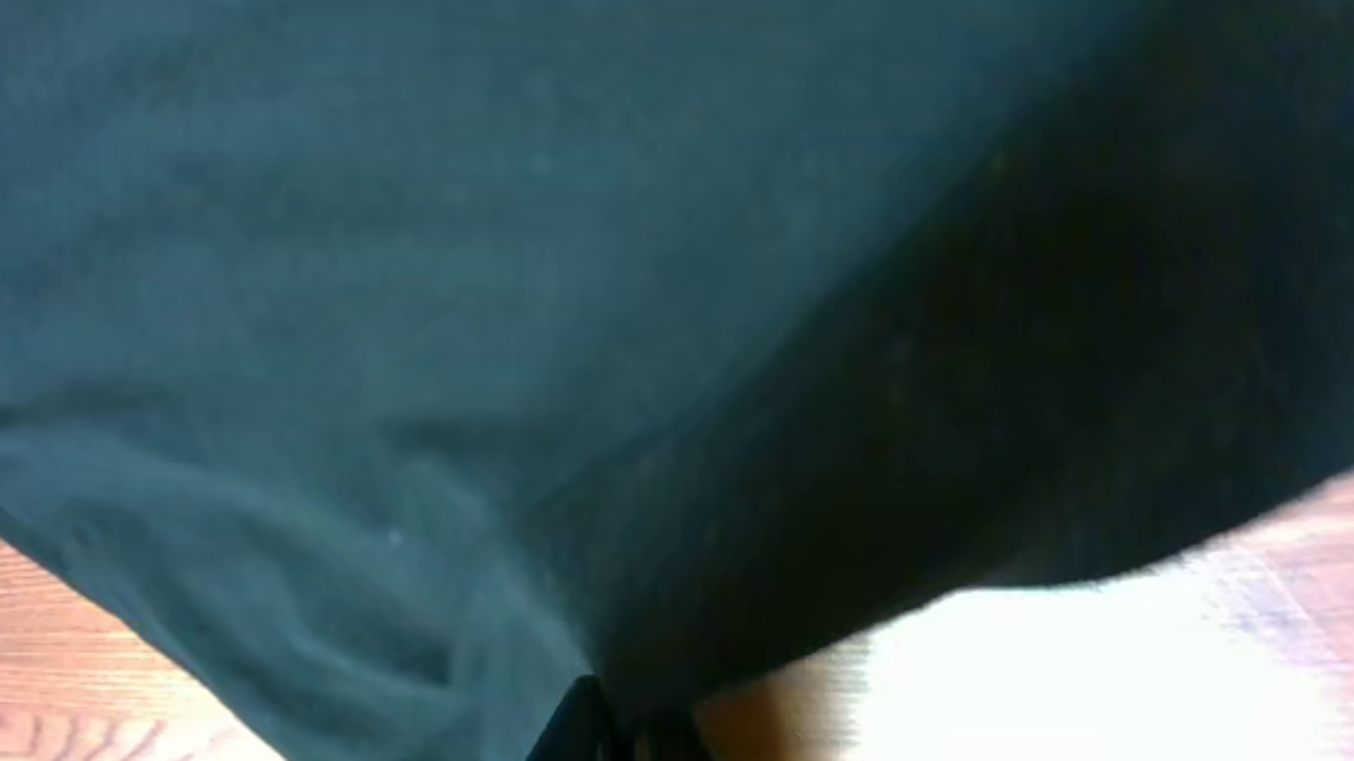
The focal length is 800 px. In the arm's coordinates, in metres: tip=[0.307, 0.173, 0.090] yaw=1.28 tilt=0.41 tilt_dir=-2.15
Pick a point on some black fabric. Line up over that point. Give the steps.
Black fabric: at (515, 338)
Spot straight below the gripper: (790, 460)
Error right in the picture ≈ -0.071 m
Error up in the picture ≈ 0.022 m
Picture right, in the arm's axes = (cos(yaw), sin(yaw)) = (cos(1.28), sin(1.28)) = (0.287, 0.958)
Picture up, in the arm's axes = (-sin(yaw), cos(yaw)) = (-0.958, 0.287)
Move = error right · picture right + error up · picture up = -0.071 · (0.287, 0.958) + 0.022 · (-0.958, 0.287) = (-0.041, -0.062) m
Goal = tip + move = (0.307, 0.173) + (-0.041, -0.062) = (0.266, 0.111) m
Distance to move = √((-0.041)² + (-0.062)²) = 0.074 m
Already lined up (within 0.02 m)? 0.074 ≥ 0.02, so no
